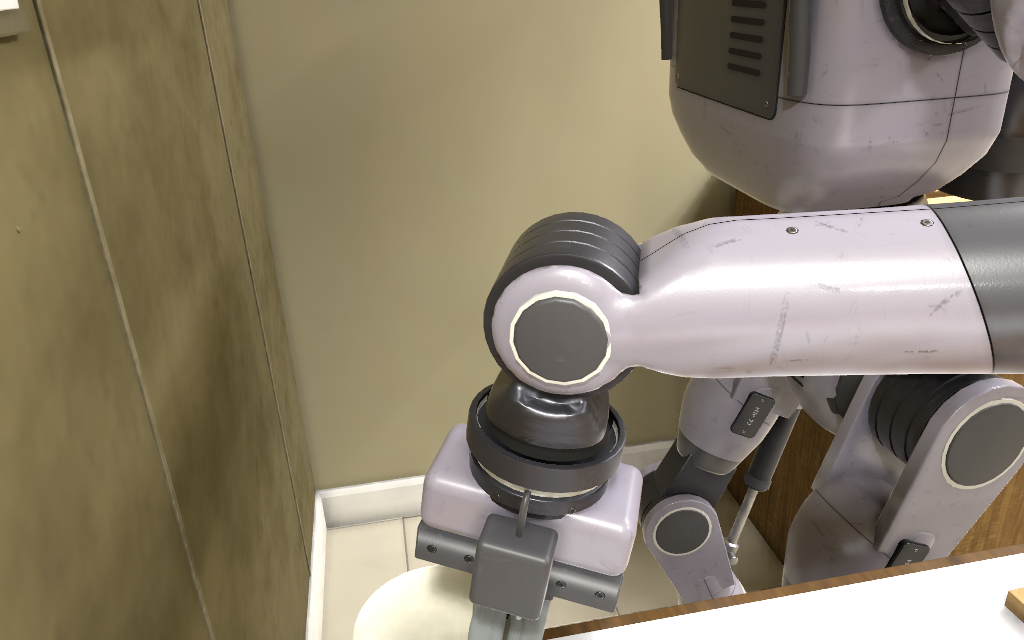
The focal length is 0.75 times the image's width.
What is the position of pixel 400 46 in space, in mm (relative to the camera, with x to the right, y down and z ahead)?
(-205, -504, 1429)

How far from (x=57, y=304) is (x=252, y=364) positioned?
2.231 ft

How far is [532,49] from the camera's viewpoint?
1475 millimetres

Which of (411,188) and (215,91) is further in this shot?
(411,188)

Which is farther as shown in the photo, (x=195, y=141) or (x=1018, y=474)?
(x=1018, y=474)

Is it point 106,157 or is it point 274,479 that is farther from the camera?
point 274,479

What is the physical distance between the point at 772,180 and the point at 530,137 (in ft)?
2.99

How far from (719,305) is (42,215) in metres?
0.45

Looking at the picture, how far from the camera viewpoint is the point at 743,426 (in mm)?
1031

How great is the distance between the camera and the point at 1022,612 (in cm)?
49.6

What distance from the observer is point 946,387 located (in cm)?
72.6

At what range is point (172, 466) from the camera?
2.383 feet

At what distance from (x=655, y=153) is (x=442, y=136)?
1.451ft

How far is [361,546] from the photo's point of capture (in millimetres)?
1749

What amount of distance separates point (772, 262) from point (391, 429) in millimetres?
1548

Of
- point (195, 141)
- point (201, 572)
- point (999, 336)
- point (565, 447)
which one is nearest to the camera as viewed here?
point (999, 336)

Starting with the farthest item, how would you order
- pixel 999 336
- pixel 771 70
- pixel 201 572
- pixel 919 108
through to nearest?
pixel 201 572
pixel 771 70
pixel 919 108
pixel 999 336

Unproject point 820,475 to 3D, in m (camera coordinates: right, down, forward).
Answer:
(0.332, 0.167, 0.834)

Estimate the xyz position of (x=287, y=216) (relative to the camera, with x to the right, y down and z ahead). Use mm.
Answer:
(-439, -202, 1516)

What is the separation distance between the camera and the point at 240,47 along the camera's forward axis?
1380 millimetres

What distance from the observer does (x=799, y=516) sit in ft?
2.70

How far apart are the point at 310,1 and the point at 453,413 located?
898 mm

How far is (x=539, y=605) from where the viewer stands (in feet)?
1.07
